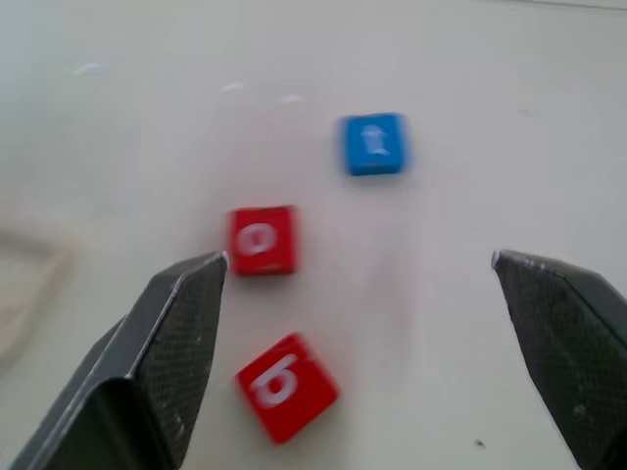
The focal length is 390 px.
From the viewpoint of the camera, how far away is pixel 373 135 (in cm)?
19.7

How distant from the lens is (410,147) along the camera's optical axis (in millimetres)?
198

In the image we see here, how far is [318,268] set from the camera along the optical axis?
17.5cm

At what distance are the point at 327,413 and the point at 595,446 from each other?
101mm

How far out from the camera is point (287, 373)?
148 mm

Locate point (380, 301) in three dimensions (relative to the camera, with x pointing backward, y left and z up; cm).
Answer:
(-16.9, -3.1, -2.9)

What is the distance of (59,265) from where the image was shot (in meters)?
0.178

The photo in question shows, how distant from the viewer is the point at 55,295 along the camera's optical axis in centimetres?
17.3

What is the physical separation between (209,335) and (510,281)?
7.3 centimetres

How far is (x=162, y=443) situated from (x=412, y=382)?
0.114m

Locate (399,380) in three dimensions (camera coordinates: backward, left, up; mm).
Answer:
(-154, -36, -59)

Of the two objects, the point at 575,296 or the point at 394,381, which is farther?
the point at 394,381

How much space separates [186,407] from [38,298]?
14.1cm

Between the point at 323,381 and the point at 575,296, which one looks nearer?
the point at 575,296

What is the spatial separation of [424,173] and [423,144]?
0.017m

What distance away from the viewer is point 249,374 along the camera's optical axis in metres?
0.147

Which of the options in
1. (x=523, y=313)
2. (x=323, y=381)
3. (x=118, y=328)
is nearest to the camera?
(x=118, y=328)

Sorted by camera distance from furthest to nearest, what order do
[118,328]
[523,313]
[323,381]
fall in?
[323,381] → [523,313] → [118,328]

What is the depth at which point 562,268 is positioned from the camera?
0.253ft

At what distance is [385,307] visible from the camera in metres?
0.167

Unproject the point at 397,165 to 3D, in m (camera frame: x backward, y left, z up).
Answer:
(-0.192, -0.044, 0.034)

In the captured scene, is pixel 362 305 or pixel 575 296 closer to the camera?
pixel 575 296

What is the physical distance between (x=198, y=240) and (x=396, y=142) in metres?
0.109
